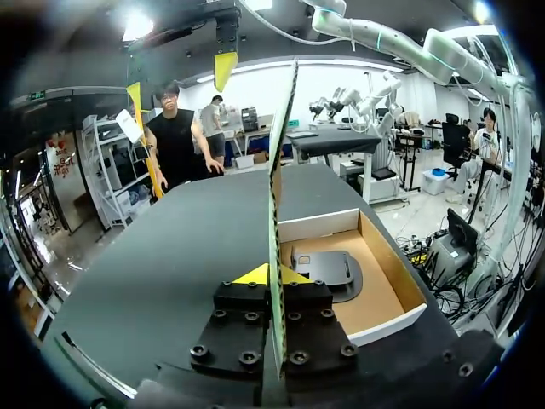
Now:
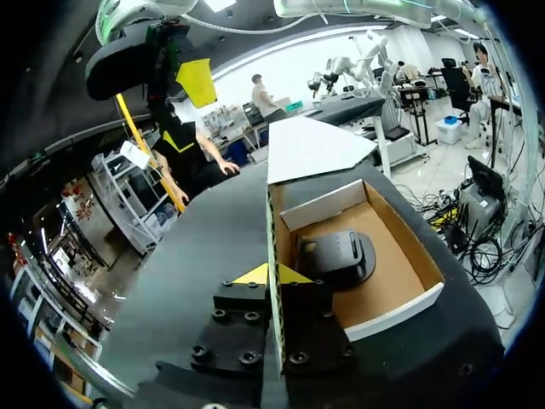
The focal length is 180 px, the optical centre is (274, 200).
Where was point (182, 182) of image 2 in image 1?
[164, 168]
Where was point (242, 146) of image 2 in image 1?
[229, 149]
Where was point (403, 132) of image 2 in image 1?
[389, 174]
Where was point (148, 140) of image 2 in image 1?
[144, 115]
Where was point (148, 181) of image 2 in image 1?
[131, 157]
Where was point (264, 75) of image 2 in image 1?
[271, 85]
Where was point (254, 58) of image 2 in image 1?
[267, 66]
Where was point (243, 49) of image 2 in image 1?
[259, 55]
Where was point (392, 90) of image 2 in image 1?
[390, 132]
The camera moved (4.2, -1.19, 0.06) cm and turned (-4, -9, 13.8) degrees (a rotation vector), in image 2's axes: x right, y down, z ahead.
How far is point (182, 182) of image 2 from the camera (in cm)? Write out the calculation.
In image 1: (164, 168)
Lens distortion: too large to triangulate
Estimated depth ≈ 146.8 cm
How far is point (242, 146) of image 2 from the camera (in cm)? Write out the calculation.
In image 1: (229, 149)
Lens distortion: small
Corrected for the turn = (229, 149) rotated by (4, 9, -13.8) degrees = (245, 146)
Shift in x = 245 − 242 = 3 px, too small to triangulate
Estimated depth ≈ 434.4 cm
